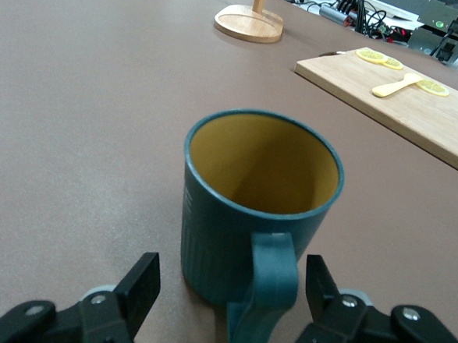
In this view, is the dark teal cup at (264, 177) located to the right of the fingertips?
yes

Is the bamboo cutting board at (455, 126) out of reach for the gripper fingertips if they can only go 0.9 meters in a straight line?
no

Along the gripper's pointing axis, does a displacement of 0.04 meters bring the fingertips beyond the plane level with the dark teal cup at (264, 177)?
no

